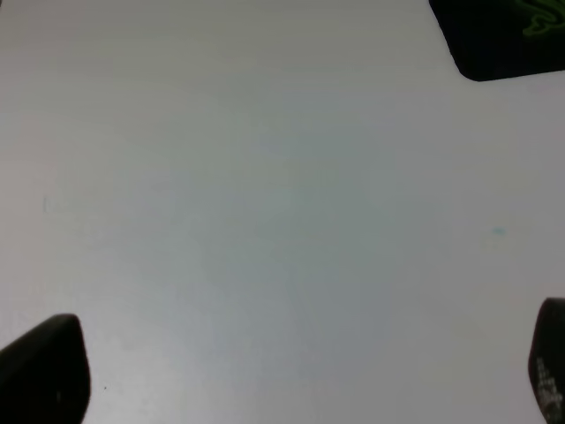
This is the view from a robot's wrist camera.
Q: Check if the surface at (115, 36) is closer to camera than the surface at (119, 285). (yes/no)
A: no
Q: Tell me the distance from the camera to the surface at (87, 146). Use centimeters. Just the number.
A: 43.5
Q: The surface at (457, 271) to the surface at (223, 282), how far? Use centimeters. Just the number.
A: 16.1
